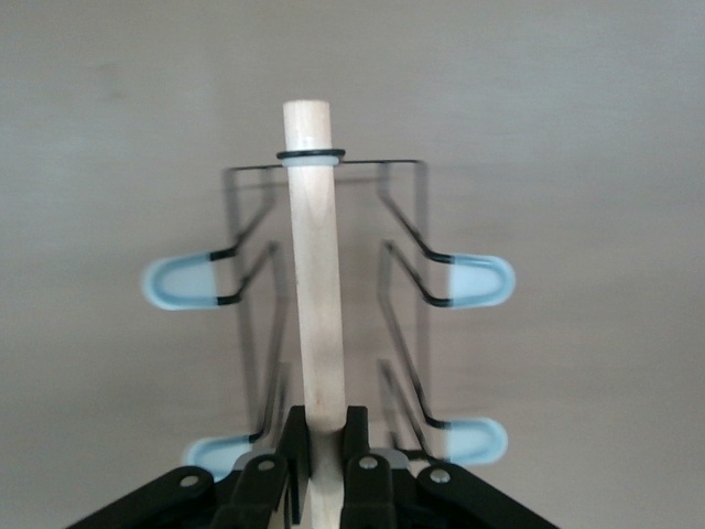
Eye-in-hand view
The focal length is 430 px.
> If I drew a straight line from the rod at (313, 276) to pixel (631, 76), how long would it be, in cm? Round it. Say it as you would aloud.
thirty-six centimetres
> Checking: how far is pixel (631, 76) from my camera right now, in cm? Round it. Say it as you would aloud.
thirty-five centimetres
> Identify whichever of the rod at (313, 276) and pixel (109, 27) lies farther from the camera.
pixel (109, 27)
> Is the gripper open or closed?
The gripper is closed around something.
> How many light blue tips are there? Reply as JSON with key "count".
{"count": 4}
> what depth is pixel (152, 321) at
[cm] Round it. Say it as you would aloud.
forty-one centimetres
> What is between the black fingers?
A pale wooden rod is between the black fingers.
